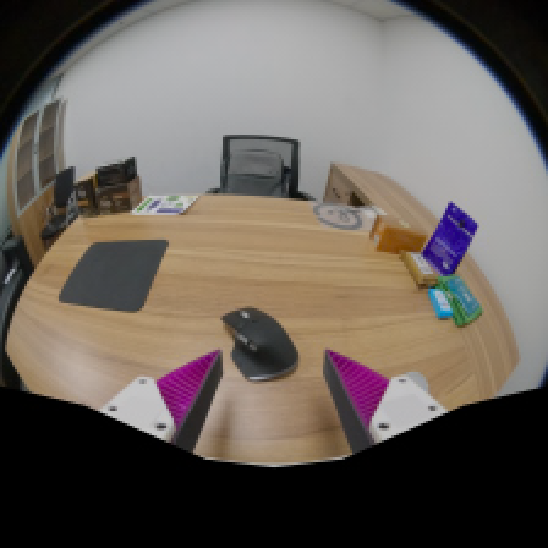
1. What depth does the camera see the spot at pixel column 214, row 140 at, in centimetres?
143.0 cm from the camera.
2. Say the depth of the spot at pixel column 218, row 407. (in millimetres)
Somewhere near 219 mm.
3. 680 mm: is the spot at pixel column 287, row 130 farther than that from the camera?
yes
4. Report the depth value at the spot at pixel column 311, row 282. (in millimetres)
Looks like 401 mm.
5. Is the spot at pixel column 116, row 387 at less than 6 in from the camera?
no
